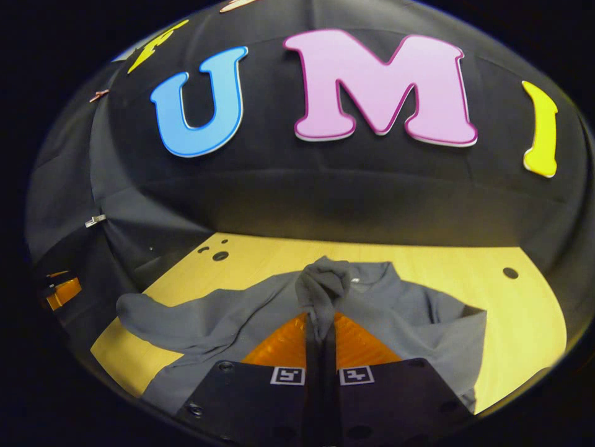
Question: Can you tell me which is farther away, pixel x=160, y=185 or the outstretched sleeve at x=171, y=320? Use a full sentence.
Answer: In this photo, of pixel x=160, y=185 and the outstretched sleeve at x=171, y=320, the more distant one is pixel x=160, y=185.

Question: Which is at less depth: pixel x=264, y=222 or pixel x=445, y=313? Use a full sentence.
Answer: Between pixel x=264, y=222 and pixel x=445, y=313, the lens is nearest to pixel x=445, y=313.

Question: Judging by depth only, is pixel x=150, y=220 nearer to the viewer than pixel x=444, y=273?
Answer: No.

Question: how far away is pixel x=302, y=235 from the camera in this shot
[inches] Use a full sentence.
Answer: Pixel x=302, y=235 appears at a camera distance of 22.5 inches.

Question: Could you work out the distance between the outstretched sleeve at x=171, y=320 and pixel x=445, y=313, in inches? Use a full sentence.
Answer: The Euclidean distance from the outstretched sleeve at x=171, y=320 to pixel x=445, y=313 measures 20.6 inches.

